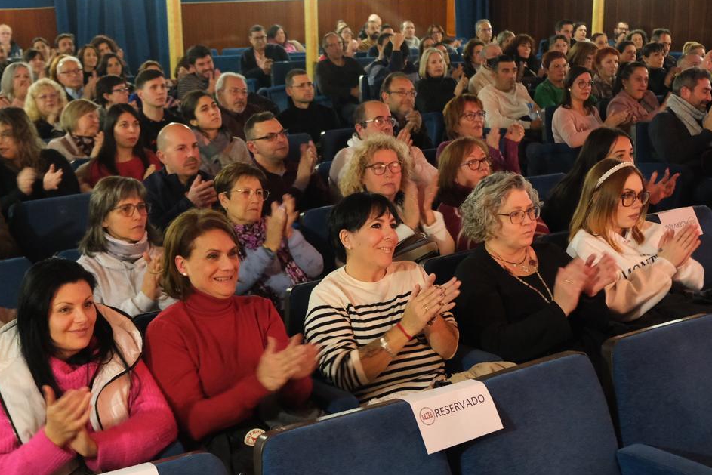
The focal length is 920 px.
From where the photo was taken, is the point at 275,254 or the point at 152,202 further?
the point at 152,202

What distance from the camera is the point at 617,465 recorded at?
203cm

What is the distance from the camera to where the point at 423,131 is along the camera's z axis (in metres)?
5.46

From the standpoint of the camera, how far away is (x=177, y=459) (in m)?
1.58

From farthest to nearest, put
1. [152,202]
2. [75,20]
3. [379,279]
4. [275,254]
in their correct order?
[75,20]
[152,202]
[275,254]
[379,279]

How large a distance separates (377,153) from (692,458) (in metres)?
1.70

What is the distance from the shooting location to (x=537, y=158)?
18.0 feet

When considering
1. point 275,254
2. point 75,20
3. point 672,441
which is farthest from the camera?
point 75,20

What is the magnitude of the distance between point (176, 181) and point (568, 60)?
15.1 feet

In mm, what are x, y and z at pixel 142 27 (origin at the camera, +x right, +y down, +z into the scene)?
(-2819, -2768, 12095)

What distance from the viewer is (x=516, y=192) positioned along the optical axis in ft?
9.07

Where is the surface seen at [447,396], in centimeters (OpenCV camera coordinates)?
(18, 32, 184)

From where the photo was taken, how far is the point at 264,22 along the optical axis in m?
14.4

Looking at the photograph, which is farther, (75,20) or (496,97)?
(75,20)

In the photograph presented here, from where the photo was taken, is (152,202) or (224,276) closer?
(224,276)

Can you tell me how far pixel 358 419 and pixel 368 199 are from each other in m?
1.00

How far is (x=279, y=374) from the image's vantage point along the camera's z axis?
2.07 meters

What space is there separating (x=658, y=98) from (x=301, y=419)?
603cm

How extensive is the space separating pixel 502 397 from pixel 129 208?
147 cm

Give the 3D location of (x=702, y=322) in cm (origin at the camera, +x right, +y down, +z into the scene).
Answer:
(85, 21, 229)

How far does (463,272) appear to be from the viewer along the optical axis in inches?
108

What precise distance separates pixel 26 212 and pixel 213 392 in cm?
175

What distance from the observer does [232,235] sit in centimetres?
240
